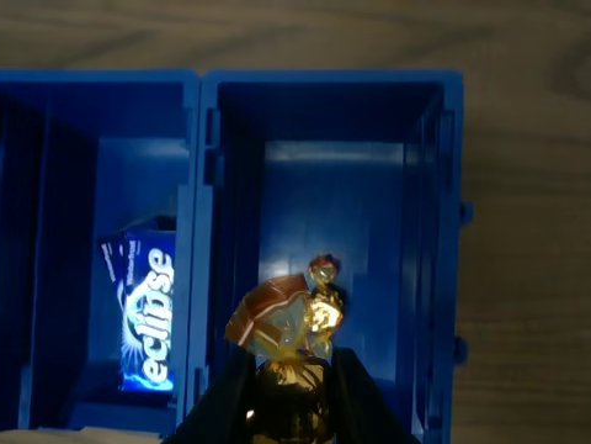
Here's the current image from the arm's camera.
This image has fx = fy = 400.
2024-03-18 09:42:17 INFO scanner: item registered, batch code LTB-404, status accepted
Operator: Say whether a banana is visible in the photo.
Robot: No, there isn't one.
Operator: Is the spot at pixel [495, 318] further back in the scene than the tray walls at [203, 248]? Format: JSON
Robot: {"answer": true}
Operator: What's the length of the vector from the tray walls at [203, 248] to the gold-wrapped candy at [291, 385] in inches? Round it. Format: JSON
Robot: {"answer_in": 3}
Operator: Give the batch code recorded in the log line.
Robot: The batch code is LTB-404.
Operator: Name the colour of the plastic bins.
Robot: The plastic bins are blue.
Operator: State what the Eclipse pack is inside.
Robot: The left bin.
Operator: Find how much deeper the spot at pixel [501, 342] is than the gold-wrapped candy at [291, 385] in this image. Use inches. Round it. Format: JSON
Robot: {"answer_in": 6}
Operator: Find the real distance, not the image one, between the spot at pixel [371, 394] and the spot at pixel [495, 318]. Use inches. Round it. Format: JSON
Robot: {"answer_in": 7}
